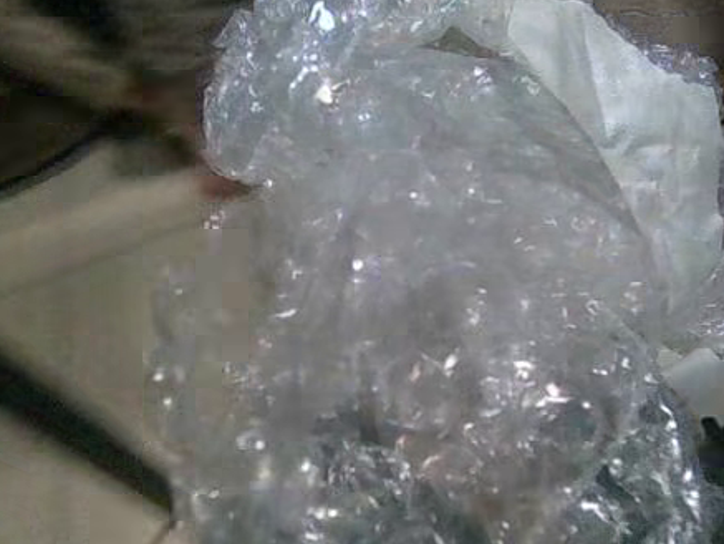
- depth reading for the spot at pixel x=585, y=287: 7.0 cm.
- the bubble wrap wad at x=474, y=357 depth: 6.4 cm.
- lens-to-spot at pixel x=37, y=29 distance: 96.1 cm.
- depth to the spot at pixel x=612, y=257: 7.3 cm.
